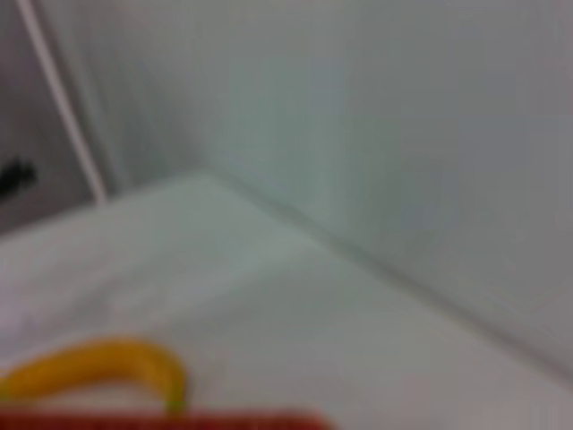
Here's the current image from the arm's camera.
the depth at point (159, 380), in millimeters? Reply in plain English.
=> Looking through the camera, point (159, 380) is about 424 millimeters away.
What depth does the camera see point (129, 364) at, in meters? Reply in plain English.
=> The camera sees point (129, 364) at a depth of 0.442 meters.
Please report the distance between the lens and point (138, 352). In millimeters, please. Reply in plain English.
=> Seen from the camera, point (138, 352) lies at a depth of 445 millimeters.
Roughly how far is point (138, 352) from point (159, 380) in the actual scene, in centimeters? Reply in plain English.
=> The real-world distance between point (138, 352) and point (159, 380) is approximately 3.5 centimeters.
